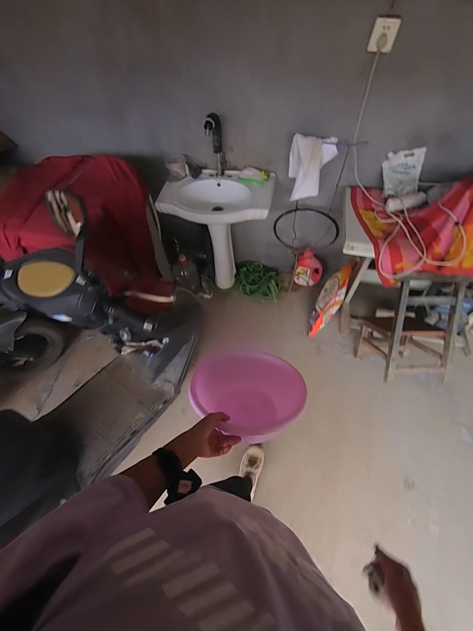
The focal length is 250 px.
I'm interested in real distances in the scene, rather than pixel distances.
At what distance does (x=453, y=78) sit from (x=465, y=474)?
6.042ft

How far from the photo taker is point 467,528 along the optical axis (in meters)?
1.15

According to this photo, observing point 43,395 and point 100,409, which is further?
point 43,395

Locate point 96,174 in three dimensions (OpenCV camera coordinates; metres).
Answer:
(-0.623, -0.627, 1.114)

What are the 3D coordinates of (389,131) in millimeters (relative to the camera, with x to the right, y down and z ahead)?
(736, -883, 1199)

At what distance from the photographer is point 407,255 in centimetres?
108.2

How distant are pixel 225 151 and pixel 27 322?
147.0cm

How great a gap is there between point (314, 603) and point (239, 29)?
1.76 m

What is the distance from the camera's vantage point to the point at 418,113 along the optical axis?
115.3 cm

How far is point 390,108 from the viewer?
1129 millimetres

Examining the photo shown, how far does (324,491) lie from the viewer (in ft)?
3.89

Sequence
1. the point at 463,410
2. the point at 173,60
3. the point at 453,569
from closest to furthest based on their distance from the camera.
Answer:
the point at 453,569
the point at 173,60
the point at 463,410

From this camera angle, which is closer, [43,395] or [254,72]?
[254,72]

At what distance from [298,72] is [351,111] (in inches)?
11.86

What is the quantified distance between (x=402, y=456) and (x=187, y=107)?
2191mm

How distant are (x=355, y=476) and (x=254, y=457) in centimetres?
50.2

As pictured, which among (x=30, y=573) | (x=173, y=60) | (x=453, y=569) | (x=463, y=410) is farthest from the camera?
(x=463, y=410)

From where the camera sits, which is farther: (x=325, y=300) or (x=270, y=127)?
(x=325, y=300)

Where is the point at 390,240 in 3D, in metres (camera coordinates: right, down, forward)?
(0.674, -0.327, 1.093)

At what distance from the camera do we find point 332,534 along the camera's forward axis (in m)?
1.10

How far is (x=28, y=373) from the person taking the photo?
1559 millimetres

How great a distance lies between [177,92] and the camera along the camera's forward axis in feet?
4.43

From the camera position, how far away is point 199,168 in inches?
56.33
